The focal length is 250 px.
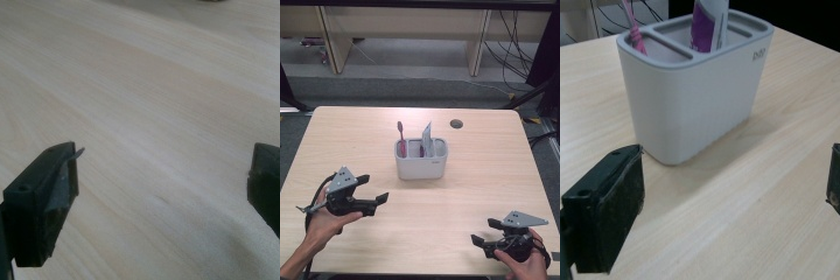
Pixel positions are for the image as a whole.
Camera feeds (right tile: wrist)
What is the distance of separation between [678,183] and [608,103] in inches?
6.09

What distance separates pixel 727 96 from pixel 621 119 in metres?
0.136

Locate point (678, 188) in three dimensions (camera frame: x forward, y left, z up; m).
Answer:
(0.241, 0.020, -0.046)

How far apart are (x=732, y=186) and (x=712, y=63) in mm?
117

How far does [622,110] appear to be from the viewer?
32.0 centimetres

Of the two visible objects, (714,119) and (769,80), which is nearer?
(714,119)

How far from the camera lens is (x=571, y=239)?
2.60 inches

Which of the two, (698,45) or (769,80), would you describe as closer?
(698,45)

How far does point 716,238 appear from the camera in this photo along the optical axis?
207mm

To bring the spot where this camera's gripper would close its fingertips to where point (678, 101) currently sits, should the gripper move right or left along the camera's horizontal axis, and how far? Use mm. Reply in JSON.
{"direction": "left", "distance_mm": 34}

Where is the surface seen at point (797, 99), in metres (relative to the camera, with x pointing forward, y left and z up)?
(0.364, -0.144, 0.059)

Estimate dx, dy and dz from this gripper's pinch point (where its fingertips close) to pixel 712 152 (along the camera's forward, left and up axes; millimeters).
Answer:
(165, 3, -6)

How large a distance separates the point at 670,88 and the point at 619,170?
0.119 meters

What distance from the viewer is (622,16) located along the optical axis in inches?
82.05

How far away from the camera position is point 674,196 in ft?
0.770

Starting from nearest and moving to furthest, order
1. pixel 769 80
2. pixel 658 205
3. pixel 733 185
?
pixel 658 205 → pixel 733 185 → pixel 769 80

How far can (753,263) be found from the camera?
7.64 inches

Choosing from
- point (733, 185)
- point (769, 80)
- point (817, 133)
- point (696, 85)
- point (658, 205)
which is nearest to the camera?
point (696, 85)

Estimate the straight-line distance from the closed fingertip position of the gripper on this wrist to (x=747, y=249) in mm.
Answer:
122

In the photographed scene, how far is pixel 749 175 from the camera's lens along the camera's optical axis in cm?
25.7

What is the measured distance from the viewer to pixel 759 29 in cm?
26.6

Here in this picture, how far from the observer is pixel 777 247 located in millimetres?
204

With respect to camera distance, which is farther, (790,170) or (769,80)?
(769,80)

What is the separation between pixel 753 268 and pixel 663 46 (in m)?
0.195

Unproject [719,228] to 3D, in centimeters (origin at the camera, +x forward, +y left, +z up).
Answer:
(21.4, -1.7, -7.5)

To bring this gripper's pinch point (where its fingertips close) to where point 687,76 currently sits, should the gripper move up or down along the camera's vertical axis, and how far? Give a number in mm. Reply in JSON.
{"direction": "up", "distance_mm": 54}

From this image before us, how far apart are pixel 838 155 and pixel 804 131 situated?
0.797ft
